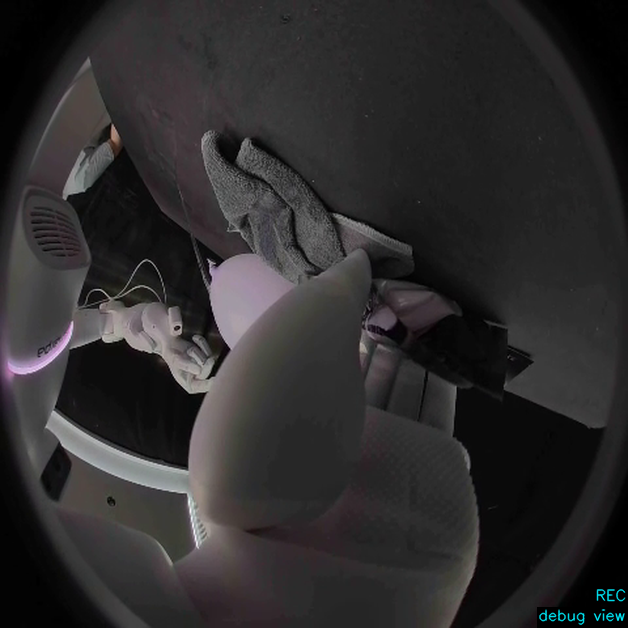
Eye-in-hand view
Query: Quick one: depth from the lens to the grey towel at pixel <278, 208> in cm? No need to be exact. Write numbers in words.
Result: Thirteen centimetres
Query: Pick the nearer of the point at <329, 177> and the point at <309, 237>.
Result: The point at <329, 177>
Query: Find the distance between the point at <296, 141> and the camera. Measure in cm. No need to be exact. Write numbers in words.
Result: Nine centimetres
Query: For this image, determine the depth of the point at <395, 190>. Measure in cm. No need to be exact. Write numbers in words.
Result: Nine centimetres
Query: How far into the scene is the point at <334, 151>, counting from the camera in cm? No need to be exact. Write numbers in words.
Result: Eight centimetres
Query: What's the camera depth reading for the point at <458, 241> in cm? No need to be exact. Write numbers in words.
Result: Eight centimetres
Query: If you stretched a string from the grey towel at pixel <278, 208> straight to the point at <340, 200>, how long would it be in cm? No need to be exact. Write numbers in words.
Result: Five centimetres
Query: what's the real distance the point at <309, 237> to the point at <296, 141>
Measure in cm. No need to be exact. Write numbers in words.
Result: Six centimetres
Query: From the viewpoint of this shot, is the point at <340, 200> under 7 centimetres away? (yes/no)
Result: No
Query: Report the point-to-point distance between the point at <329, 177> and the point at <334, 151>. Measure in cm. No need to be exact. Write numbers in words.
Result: Two centimetres
